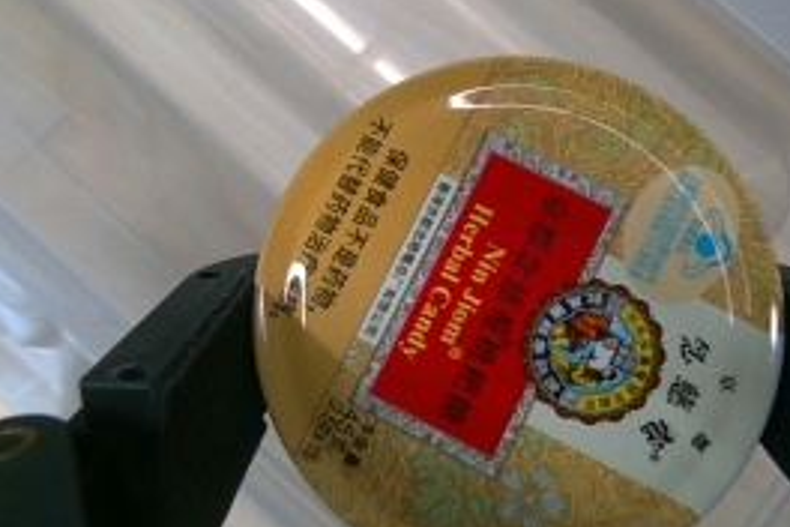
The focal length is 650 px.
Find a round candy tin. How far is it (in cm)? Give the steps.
Position in the image: (516, 306)
Opposite edges: (258, 321), (779, 321)
Size in pixels = 779 - 258 = 521 px
Actual size ≈ 6.6 cm
Distance = focal length × actual size / size in pixels = 650 × 6.6 / 521 = 8.2 cm
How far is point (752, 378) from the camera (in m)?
0.08
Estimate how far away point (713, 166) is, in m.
0.08
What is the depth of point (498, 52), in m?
0.24
